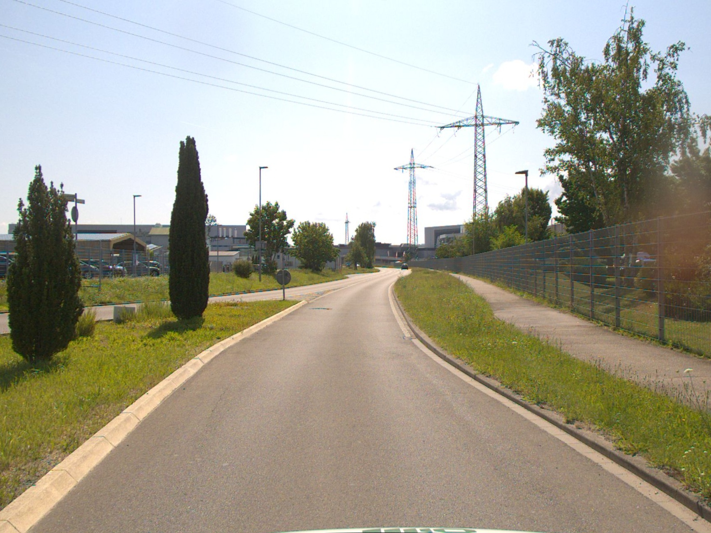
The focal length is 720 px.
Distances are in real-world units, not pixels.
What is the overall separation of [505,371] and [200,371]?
172 inches

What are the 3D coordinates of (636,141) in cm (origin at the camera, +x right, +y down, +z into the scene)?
(899, -380, 2264)

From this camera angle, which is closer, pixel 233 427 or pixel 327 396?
pixel 233 427

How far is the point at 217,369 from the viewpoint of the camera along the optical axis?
422 inches

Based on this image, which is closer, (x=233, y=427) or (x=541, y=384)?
(x=233, y=427)

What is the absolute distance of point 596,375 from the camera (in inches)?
330

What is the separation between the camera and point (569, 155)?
84.9ft

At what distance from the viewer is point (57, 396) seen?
810 centimetres

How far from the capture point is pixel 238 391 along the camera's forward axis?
352 inches

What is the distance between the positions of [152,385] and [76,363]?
1770mm

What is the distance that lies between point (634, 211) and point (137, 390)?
19.1 metres

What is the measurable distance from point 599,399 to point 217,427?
3.81 meters

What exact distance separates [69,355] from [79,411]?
4.06 meters

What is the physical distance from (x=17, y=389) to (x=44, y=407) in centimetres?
150

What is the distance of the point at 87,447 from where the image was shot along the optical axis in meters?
5.86

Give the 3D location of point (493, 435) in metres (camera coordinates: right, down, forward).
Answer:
(1.26, 1.47, 6.50)

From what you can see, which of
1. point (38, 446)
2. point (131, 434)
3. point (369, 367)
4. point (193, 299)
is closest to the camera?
point (38, 446)

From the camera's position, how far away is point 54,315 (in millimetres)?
10058

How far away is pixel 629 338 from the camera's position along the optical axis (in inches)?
520

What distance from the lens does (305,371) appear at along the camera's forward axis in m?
10.7

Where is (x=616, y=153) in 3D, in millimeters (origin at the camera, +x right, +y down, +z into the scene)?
(8633, -3579, 23456)

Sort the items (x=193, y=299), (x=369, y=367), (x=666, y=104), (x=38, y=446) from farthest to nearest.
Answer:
(x=666, y=104), (x=193, y=299), (x=369, y=367), (x=38, y=446)

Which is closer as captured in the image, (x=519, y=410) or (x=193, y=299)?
(x=519, y=410)
